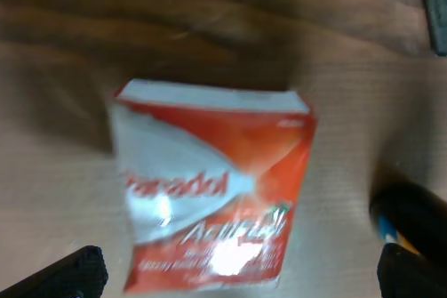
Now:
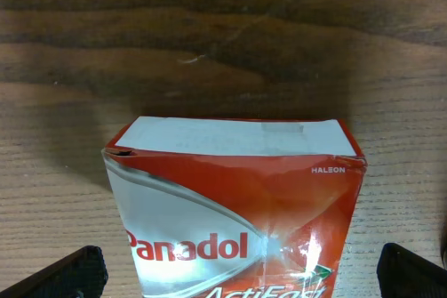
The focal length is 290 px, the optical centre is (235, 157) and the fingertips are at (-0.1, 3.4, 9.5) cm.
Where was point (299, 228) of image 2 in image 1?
[268, 169]
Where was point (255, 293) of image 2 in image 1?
[231, 228]
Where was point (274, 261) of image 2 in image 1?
[247, 197]
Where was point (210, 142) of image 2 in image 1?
[199, 100]
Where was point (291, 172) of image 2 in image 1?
[264, 123]
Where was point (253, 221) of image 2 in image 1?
[234, 162]
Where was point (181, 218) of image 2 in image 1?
[176, 158]
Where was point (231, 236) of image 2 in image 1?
[215, 174]
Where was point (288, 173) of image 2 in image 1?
[261, 124]
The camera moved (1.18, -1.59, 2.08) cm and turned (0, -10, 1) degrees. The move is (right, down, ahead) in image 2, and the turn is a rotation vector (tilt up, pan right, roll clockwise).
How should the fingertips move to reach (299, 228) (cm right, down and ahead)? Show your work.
In image 1: (268, 169)
Lens distortion: small
Without the rotation = (268, 169) rotated by (0, 10, -1) degrees = (321, 168)
Disparity in y = 168 - 228 = -60 px
Pixels from centre = 168 - 157 = 11 px
Depth = (focal length * move down - pixels from centre * move ahead) / disparity = (290 * (-1.59) - 11 * 2.08) / (-60) = (-461.1 - 22.88) / (-60) = -483.98 / (-60) = 8.1 cm
Right of the camera = (x - centre x) * depth / focal length = (299 - 235) * 8.1 / 290 = 1.8 cm
Down from the camera = (y - centre y) * depth / focal length = (228 - 157) * 8.1 / 290 = 2.0 cm
Offset = (right, down, depth) - fingertips = (1.8, 2.0, 8.1) - (-0.1, 3.4, 9.5) = (1.9, -1.4, -1.4) cm
Is that point where the fingertips would close? no
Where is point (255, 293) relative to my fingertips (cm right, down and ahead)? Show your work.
In image 1: (231, 228)
Lens distortion: small
Without the rotation = (231, 228) rotated by (0, 10, -1) degrees = (283, 229)
Disparity in y = 229 - 293 = -64 px
Pixels from centre = 229 - 157 = 72 px
Depth = (focal length * move down - pixels from centre * move ahead) / disparity = (290 * (-1.59) - 72 * 2.08) / (-64) = (-461.1 - 149.76) / (-64) = -610.86 / (-64) = 9.5 cm
Right of the camera = (x - centre x) * depth / focal length = (255 - 235) * 9.5 / 290 = 0.7 cm
Down from the camera = (y - centre y) * depth / focal length = (293 - 157) * 9.5 / 290 = 4.5 cm
Offset = (right, down, depth) - fingertips = (0.7, 4.5, 9.5) - (-0.1, 3.4, 9.5) = (0.8, 1.1, 0.0) cm
Is that point where the fingertips would close? maybe
